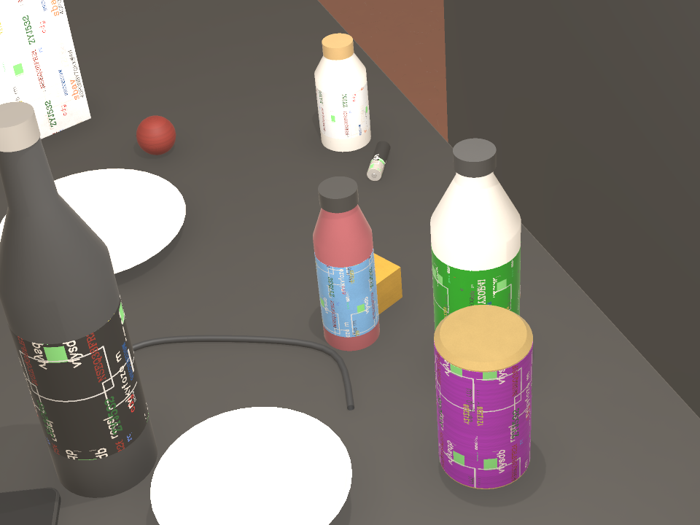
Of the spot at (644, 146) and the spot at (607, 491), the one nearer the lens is the spot at (607, 491).
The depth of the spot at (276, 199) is 1.18 m.
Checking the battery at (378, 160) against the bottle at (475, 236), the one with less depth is the bottle.
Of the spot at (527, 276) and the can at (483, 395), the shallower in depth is the can at (483, 395).
